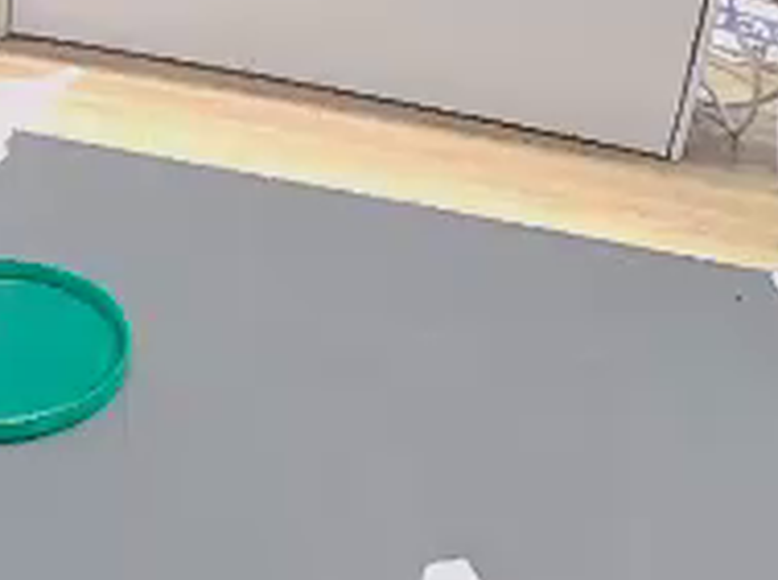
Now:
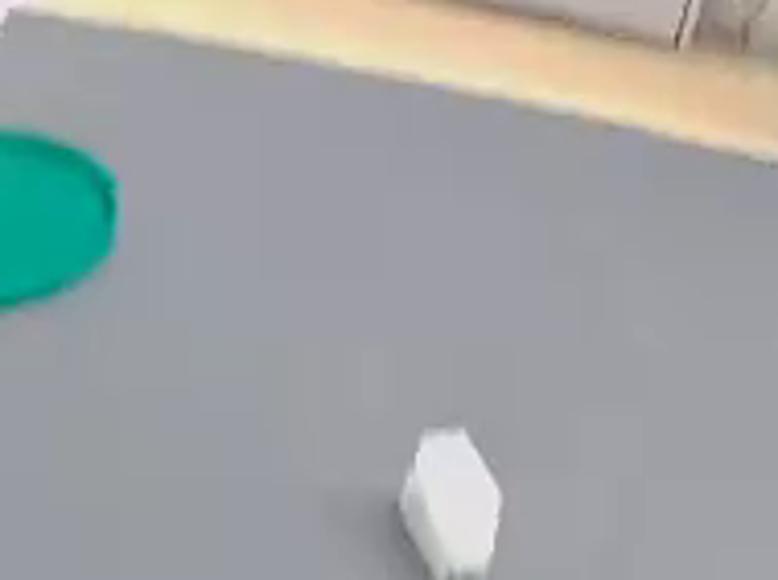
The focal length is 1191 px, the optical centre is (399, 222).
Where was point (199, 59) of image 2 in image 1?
[201, 185]
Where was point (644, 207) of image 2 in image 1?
[638, 325]
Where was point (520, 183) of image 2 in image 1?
[518, 305]
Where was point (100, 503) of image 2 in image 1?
out of view
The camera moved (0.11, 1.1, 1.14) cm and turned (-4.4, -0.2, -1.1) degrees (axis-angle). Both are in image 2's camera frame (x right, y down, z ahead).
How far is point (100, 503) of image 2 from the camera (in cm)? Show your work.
Same point in image 1: out of view, so can't triangulate
Depth ~ 24.6 cm
